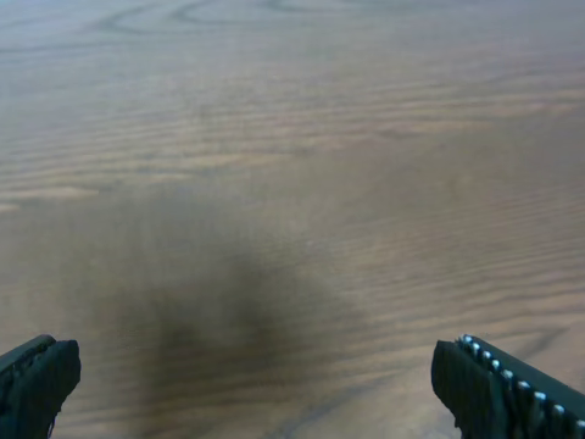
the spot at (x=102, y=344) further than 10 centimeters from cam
yep
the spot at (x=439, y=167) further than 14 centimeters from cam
yep
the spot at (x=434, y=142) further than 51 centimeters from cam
nope
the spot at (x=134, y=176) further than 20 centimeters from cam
yep
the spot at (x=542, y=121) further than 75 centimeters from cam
nope
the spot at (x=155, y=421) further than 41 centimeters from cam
nope
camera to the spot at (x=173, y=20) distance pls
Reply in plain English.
Estimated at 44.5 centimeters.
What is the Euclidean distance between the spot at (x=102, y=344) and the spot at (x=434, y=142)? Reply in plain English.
Roughly 30.2 centimeters.
